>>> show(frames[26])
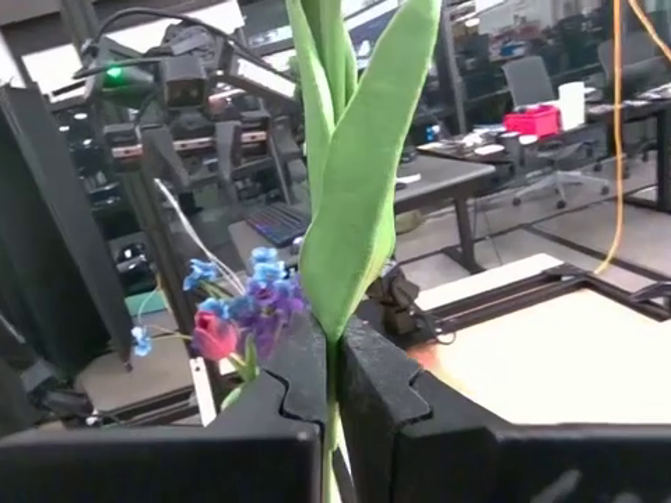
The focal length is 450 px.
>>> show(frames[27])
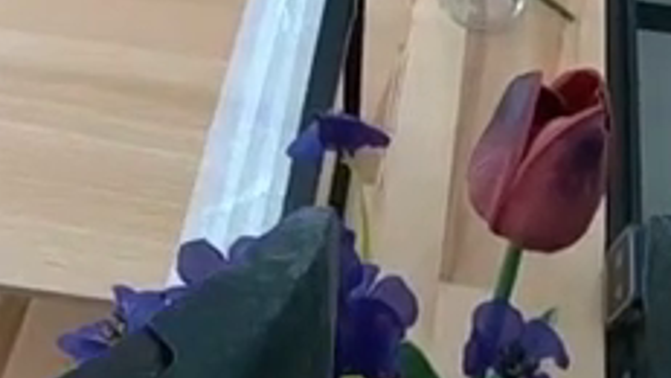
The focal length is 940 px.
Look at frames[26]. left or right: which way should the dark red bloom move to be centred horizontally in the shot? right
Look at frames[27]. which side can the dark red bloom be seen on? right
